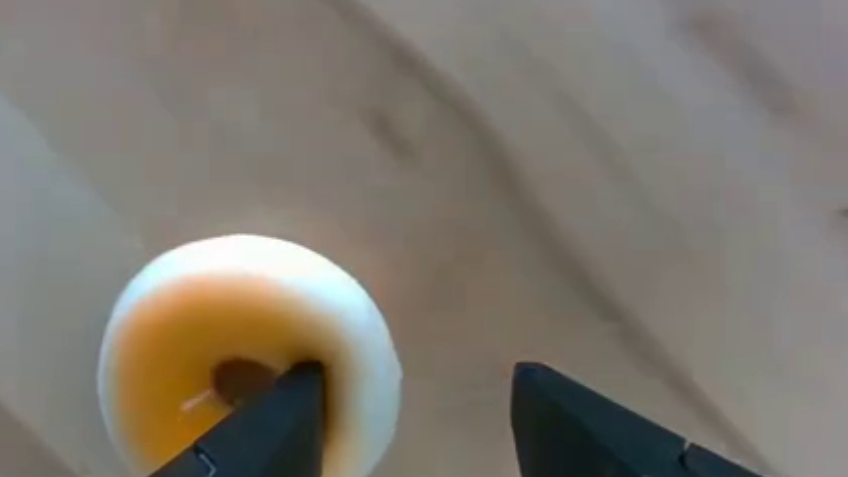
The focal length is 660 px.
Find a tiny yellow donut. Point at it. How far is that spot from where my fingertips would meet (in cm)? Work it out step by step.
Where the fingertips would meet: at (431, 398), depth ~ 10.9 cm
Tiny yellow donut: at (238, 306), depth ~ 9.7 cm
Ahead = object depth - fingertip depth = 9.7 - 10.9 = -1.2 cm
Right of the fingertips ~ -3.0 cm
Down from the fingertips ~ -1.5 cm
Distance = sqrt(ahead**2 + right**2 + down**2) = sqrt((-1.2)**2 + (-3.0)**2 + (-1.5)**2) = 3.6 cm
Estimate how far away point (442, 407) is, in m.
0.116
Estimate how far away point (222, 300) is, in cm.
9.7
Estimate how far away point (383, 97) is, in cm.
10.6
